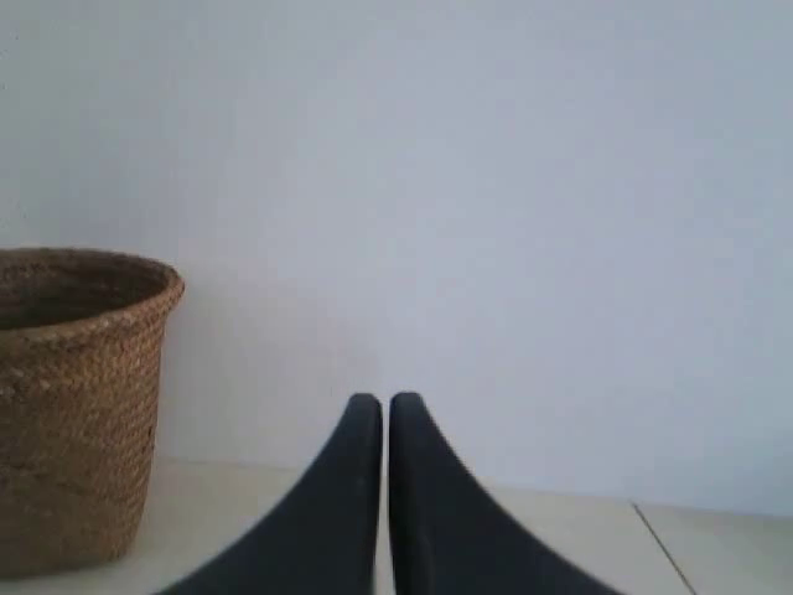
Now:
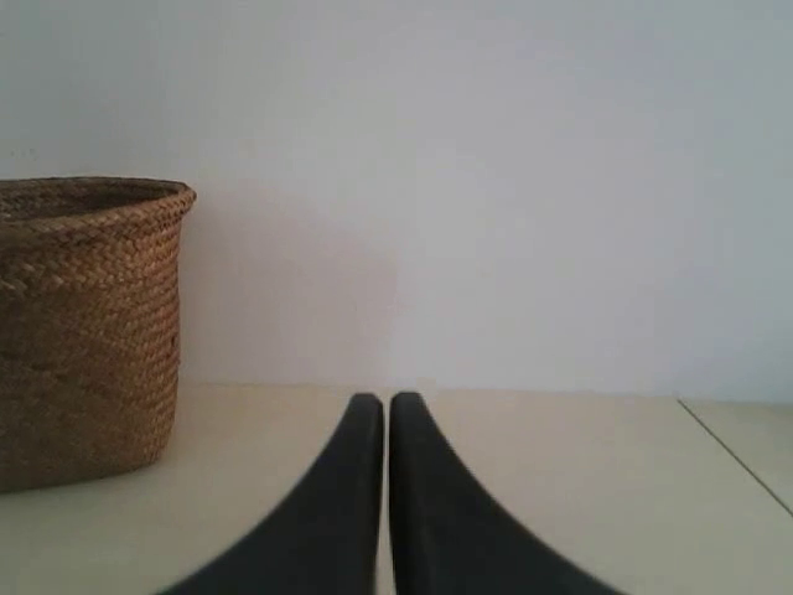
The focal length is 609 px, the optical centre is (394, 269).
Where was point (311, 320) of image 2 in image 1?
[287, 404]
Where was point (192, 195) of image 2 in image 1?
[181, 287]
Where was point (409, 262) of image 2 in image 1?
[387, 354]
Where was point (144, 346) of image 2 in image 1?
[122, 442]
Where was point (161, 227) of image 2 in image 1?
[149, 325]
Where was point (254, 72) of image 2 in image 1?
[250, 169]
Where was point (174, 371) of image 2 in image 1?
[148, 461]
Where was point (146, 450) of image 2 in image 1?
[115, 544]
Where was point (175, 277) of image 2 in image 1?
[157, 368]
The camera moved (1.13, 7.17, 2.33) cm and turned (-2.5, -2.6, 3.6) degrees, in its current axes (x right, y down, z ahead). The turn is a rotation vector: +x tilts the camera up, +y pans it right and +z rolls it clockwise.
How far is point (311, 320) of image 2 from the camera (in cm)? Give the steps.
Match in image 1: (287, 404)
Lens distortion: small
Corrected for the turn = (287, 404) rotated by (2.5, 2.6, -3.6) degrees = (324, 381)
Parallax in y = 381 - 320 = 61 px
Pixels from centre = 381 - 269 = 112 px
Depth = (focal length * move down - pixels from centre * move ahead) / parallax = (609 * 7.17 - 112 * 2.33) / 61 = (4366.53 - 260.96) / 61 = 4105.57 / 61 = 67.3 cm
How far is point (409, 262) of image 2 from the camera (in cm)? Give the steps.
Match in image 1: (387, 354)
Lens distortion: small
Corrected for the turn = (387, 354) rotated by (2.5, 2.6, -3.6) degrees = (419, 327)
Parallax in y = 327 - 262 = 65 px
Pixels from centre = 327 - 269 = 58 px
Depth = (focal length * move down - pixels from centre * move ahead) / parallax = (609 * 7.17 - 58 * 2.33) / 65 = (4366.53 - 135.14) / 65 = 4231.39 / 65 = 65.1 cm
